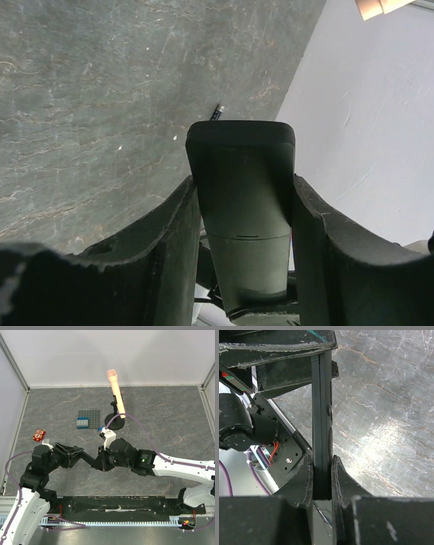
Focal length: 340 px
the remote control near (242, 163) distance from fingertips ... 2.5 centimetres
